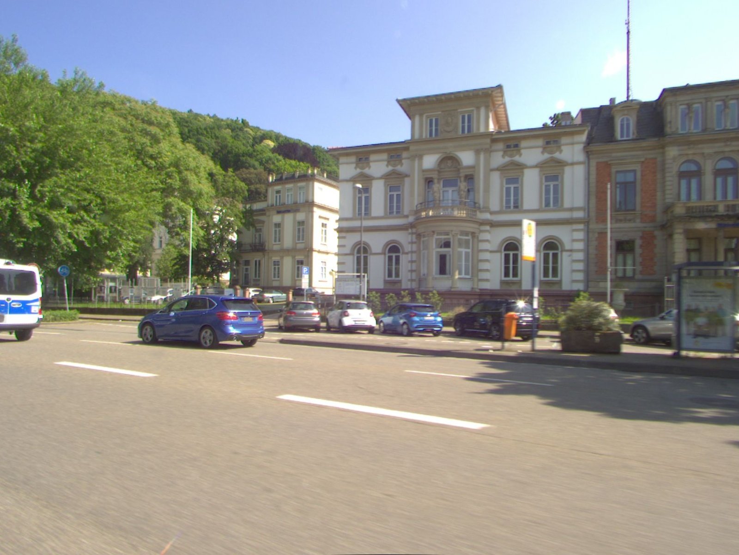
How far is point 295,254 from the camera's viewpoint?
52.5 metres

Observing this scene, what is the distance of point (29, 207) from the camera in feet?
77.2

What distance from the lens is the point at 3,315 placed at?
1382 cm

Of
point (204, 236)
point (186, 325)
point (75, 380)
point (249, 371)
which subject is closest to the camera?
point (75, 380)

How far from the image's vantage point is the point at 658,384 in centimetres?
838

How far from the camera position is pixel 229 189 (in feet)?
189

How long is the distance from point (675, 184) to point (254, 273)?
44238 millimetres

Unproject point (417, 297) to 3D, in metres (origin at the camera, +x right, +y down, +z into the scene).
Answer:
(2.78, 1.13, 26.08)

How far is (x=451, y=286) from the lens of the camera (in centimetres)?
2858

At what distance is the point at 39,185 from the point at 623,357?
28.7 meters

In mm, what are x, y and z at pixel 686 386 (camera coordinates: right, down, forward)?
(5832, 1932, 8119)

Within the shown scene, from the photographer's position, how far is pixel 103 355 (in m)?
10.9

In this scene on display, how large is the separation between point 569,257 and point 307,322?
17504mm

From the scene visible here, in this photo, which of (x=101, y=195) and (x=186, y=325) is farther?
(x=101, y=195)

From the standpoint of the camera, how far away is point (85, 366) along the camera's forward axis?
8995mm

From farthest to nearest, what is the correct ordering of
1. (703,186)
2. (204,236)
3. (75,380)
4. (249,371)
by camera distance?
(204,236) > (703,186) > (249,371) > (75,380)

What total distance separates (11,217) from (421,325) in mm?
21831

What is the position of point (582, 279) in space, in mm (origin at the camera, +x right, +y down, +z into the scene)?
(13376, 105, 28078)

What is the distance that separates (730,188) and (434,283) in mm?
20801

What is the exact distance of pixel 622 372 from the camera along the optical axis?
10170 millimetres

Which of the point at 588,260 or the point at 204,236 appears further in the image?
the point at 204,236

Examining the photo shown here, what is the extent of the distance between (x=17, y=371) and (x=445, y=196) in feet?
88.2

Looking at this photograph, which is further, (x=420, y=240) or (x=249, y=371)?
(x=420, y=240)
